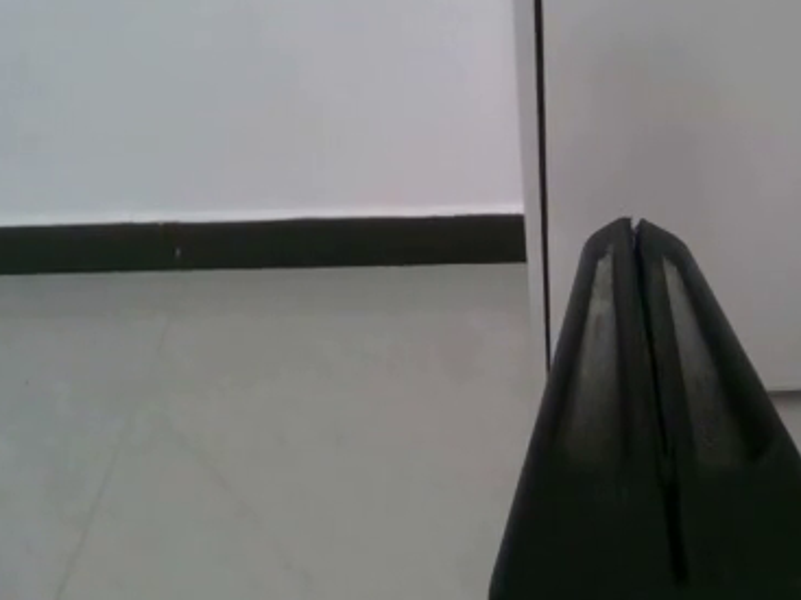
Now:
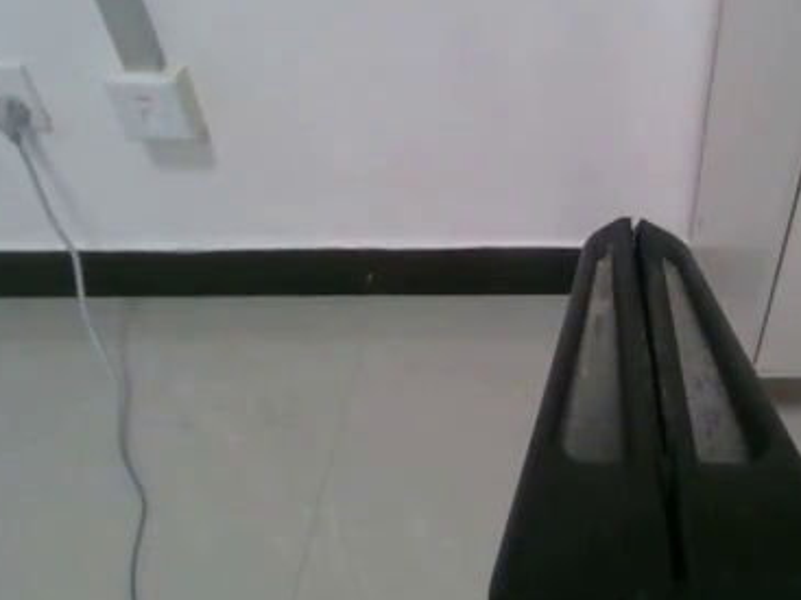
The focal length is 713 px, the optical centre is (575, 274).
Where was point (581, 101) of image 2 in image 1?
[371, 47]
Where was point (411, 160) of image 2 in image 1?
[181, 121]
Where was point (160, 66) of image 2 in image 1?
out of view
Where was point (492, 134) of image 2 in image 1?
[270, 88]
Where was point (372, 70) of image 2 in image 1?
[100, 15]
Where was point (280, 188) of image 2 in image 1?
[36, 156]
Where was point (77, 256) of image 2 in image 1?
out of view
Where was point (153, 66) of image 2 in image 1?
out of view
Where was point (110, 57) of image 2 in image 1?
out of view
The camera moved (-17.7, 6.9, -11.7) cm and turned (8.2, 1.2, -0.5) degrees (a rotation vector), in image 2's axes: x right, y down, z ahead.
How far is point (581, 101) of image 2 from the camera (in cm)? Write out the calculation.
Same point in image 1: (371, 47)
Lens distortion: small
Without the rotation = (371, 47) rotated by (-8.2, -1.2, 0.5) degrees = (364, 152)
Shift in x = 364 - 581 = -217 px
Pixels from centre = 364 - 575 = -211 px
Depth = (focal length * move right - pixels from centre * move ahead) / shift = (713 * (-17.7) - (-211) * (-11.7)) / (-217) = (-12620.1 - 2468.7) / (-217) = -15088.8 / (-217) = 69.5 cm
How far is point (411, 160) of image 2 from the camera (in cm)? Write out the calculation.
Same point in image 1: (181, 121)
Lens distortion: small
Without the rotation = (181, 121) rotated by (-8.2, -1.2, 0.5) degrees = (171, 221)
Shift in x = 171 - 411 = -240 px
Pixels from centre = 171 - 575 = -404 px
Depth = (focal length * move right - pixels from centre * move ahead) / shift = (713 * (-17.7) - (-404) * (-11.7)) / (-240) = (-12620.1 - 4726.8) / (-240) = -17346.9 / (-240) = 72.3 cm
